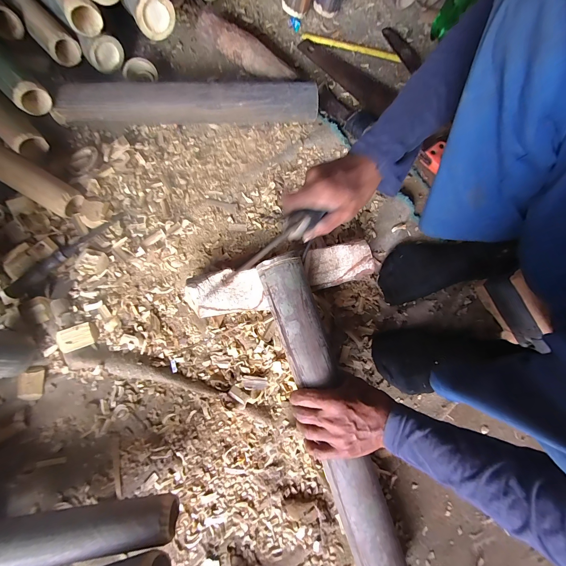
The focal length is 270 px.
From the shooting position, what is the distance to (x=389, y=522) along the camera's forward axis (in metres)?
0.382

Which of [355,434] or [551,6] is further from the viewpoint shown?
[355,434]

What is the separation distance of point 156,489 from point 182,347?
224mm

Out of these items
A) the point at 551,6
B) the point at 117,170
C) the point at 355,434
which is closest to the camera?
the point at 551,6

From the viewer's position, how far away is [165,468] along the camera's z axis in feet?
1.470

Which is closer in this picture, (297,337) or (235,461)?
(297,337)

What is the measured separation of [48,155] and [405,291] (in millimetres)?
738

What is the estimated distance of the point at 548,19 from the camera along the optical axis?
19.1 centimetres

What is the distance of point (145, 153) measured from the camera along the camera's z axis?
1.872ft

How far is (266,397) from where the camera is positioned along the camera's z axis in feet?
1.570

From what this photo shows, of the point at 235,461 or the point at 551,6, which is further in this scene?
the point at 235,461

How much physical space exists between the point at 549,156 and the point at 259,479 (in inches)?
22.38

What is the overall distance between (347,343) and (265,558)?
35.8cm

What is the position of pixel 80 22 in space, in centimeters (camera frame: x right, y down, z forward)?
(-37.4, -48.0, 50.3)

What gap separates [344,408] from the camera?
1.187 feet

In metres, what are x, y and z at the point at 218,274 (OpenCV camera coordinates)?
(-0.111, -0.015, 0.466)

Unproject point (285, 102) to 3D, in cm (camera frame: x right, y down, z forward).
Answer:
(0.4, -36.1, 54.6)

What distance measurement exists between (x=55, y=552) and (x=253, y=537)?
0.858 ft

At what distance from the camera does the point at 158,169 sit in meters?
0.568

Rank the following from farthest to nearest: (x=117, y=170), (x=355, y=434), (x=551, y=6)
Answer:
(x=117, y=170) > (x=355, y=434) > (x=551, y=6)

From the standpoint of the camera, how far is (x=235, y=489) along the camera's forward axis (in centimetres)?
44.7

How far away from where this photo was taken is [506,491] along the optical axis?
0.878 ft

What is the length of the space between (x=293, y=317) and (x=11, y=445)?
19.88 inches
